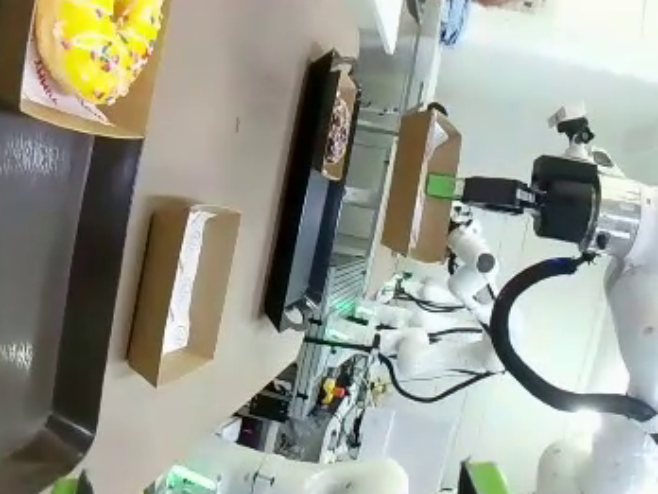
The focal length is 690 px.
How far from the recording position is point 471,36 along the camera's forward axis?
4368 mm

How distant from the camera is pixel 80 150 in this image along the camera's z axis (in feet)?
1.253

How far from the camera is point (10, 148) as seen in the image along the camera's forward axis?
1.042ft

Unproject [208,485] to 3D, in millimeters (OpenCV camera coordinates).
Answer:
(-193, 391, 1066)

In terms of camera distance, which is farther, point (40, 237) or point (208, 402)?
point (208, 402)

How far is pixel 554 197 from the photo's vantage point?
65.1 cm

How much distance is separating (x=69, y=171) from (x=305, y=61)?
0.526m

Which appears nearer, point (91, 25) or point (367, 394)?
point (91, 25)

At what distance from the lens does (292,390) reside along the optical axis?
2659mm

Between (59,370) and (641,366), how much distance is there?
55.6 centimetres

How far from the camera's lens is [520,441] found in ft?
14.242

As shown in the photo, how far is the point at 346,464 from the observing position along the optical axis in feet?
3.679

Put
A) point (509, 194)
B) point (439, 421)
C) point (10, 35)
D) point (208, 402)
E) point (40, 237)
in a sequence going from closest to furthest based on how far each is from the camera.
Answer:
point (10, 35) → point (40, 237) → point (509, 194) → point (208, 402) → point (439, 421)

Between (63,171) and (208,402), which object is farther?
(208,402)

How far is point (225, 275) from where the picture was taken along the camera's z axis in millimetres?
622

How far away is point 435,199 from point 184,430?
344 millimetres

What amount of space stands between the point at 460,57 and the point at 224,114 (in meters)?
4.150

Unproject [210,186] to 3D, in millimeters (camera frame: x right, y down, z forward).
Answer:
(-107, -56, 617)

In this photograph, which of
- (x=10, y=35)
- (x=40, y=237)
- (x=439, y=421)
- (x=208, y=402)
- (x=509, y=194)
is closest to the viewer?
(x=10, y=35)

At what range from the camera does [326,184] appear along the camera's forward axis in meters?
1.125

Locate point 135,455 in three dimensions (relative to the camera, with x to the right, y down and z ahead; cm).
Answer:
(-16.6, 18.0, 55.7)

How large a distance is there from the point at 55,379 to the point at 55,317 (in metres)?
0.043

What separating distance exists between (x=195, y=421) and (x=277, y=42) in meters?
0.417
